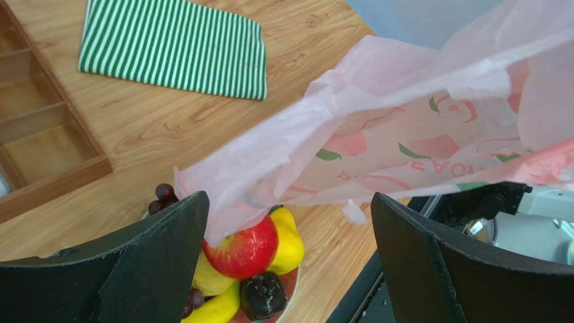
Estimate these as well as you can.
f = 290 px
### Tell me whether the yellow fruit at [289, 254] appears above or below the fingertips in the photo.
below

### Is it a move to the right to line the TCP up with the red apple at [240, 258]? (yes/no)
no

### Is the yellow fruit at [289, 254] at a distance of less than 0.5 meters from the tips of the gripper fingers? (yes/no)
yes

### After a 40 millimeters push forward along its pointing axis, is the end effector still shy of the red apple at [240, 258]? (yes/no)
no

